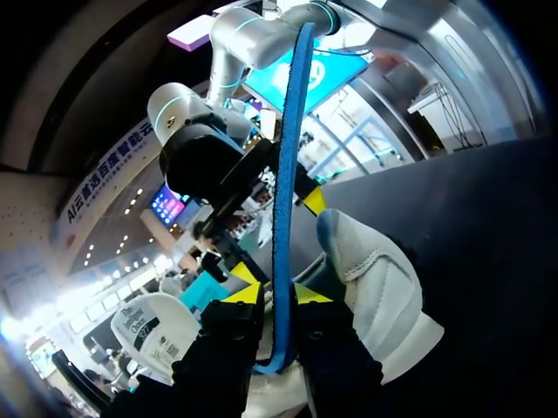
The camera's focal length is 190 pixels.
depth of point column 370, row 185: 0.420 metres
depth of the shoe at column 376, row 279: 0.084 metres
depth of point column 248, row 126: 0.348 metres
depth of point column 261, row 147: 0.178 metres
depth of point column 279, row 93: 1.324 metres
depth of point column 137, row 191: 5.454 metres
